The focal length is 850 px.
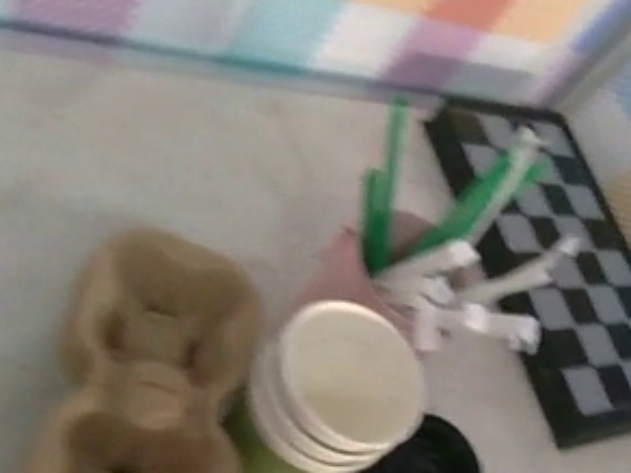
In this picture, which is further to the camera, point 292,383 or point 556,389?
point 556,389

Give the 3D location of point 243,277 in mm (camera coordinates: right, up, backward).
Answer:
(-44, -26, -543)

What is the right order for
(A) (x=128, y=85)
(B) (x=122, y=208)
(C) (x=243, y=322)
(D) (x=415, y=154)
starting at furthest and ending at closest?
(D) (x=415, y=154), (A) (x=128, y=85), (B) (x=122, y=208), (C) (x=243, y=322)

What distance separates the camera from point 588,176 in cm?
88.7

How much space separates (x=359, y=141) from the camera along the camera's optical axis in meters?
0.80

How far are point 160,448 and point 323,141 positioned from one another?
0.37 metres

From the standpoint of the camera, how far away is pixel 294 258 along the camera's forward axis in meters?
0.68

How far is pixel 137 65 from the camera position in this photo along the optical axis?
28.24 inches

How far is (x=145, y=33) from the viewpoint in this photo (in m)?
0.74

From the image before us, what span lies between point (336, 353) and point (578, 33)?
584 millimetres

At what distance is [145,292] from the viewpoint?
54.3 centimetres

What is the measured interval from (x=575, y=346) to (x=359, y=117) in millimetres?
295

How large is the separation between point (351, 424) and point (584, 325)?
36.7 cm

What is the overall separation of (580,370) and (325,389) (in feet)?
1.06

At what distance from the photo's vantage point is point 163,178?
66.4 cm

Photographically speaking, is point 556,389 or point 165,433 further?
point 556,389

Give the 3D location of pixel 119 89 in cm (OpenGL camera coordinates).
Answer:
(-14.9, 11.3, -69.3)

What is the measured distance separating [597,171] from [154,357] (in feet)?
2.08

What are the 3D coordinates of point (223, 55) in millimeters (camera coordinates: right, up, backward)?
(-80, 162, -792)

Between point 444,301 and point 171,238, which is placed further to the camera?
point 171,238

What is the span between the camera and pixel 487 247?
0.77 meters

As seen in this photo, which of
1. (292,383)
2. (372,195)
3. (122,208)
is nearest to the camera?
(292,383)

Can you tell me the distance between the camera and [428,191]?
810 mm
